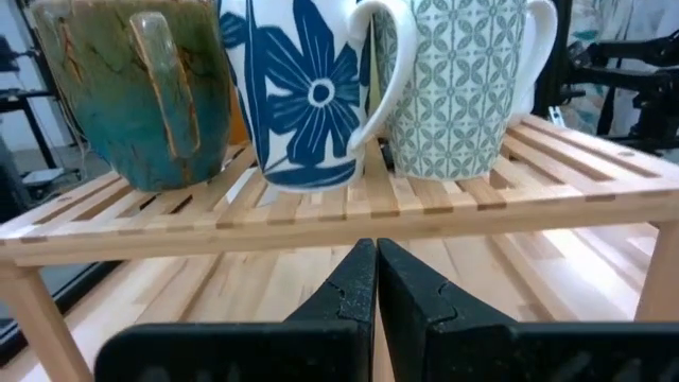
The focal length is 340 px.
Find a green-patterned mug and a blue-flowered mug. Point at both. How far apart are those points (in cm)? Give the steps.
Green-patterned mug: at (100, 54), depth ≈ 17.9 cm
Blue-flowered mug: at (295, 40), depth ≈ 16.7 cm
Offset across the image ≈ 10.4 cm
Depth offset = 17.9 − 16.7 = 1.2 cm
Straight-line distance = √(offset across the image² + depth offset²) = √(10.4² + 1.2²) = 10.5 cm
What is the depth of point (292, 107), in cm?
18.3
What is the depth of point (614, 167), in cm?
20.5
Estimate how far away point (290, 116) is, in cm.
18.6
